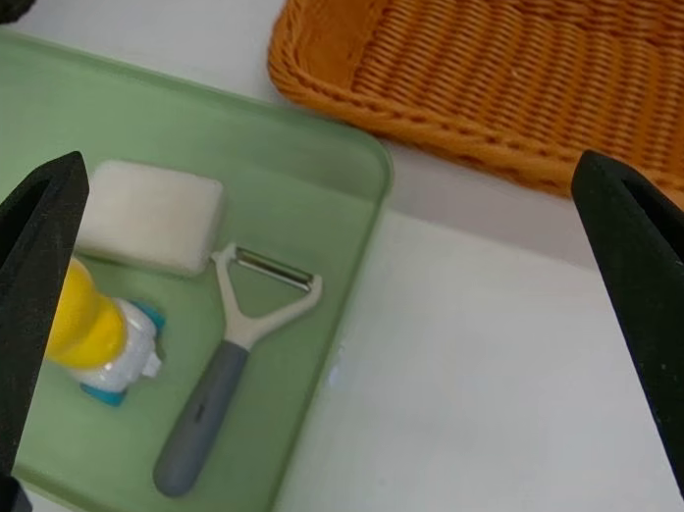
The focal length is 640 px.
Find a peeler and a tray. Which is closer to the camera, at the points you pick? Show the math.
Peeler: at (191, 438), depth ≈ 33.3 cm
Tray: at (13, 100), depth ≈ 46.4 cm
Compare the depths: 33.3 < 46.4
Closer to the camera: peeler
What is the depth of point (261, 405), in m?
0.357
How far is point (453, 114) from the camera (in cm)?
41.2
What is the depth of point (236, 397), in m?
0.360
